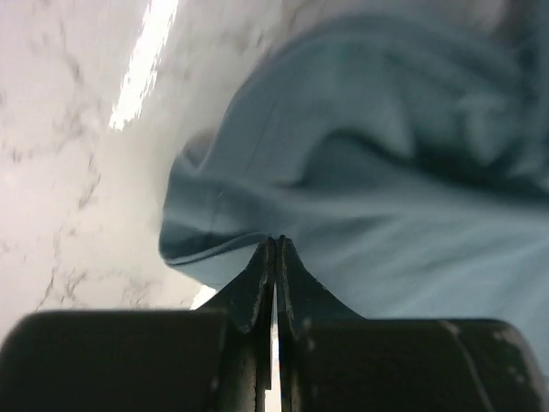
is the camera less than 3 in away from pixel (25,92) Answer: No
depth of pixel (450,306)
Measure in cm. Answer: 22.3 cm
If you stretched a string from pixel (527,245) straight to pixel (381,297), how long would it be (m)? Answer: 0.085 m
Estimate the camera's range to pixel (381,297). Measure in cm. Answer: 21.0 cm
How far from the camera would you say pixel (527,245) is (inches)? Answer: 7.7 in
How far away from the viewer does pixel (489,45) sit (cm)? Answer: 13.9 cm
